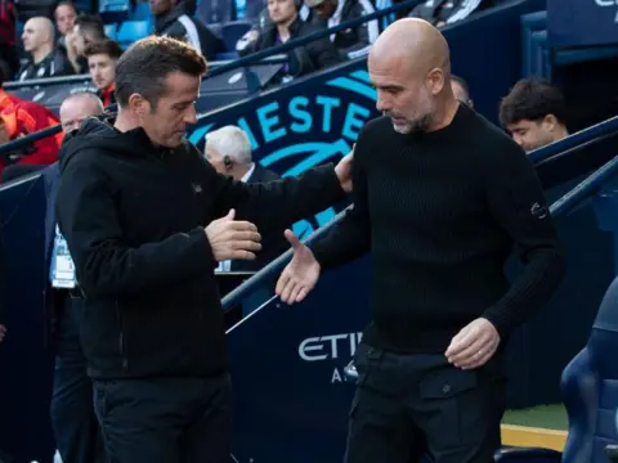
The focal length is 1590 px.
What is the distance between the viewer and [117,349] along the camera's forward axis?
4.71 m

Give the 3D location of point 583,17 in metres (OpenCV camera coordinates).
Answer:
(1.41, -1.10, 8.21)

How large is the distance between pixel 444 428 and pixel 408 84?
3.24 feet

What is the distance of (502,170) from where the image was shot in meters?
4.49

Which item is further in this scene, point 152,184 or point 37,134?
point 37,134

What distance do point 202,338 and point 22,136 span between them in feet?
17.9

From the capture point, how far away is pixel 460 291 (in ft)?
15.0

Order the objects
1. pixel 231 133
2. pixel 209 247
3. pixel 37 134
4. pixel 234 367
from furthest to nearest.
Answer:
1. pixel 37 134
2. pixel 231 133
3. pixel 234 367
4. pixel 209 247

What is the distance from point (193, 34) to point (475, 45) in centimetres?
279

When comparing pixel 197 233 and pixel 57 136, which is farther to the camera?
pixel 57 136

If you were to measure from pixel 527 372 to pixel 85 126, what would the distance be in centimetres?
308

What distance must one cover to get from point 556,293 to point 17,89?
6.67m

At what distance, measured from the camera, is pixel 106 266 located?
4.52m

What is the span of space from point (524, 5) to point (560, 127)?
3.07 meters

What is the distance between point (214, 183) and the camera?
16.5ft

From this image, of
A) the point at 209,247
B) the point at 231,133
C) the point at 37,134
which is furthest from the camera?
the point at 37,134

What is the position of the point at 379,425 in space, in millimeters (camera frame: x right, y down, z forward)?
(206, 569, 4682)

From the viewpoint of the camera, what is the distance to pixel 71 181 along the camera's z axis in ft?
15.3

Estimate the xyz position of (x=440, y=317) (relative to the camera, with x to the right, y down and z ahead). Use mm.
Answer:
(379, 246, 4582)

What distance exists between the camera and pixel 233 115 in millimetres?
9488

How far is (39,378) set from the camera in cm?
911

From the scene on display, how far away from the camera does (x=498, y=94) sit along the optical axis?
9.79m
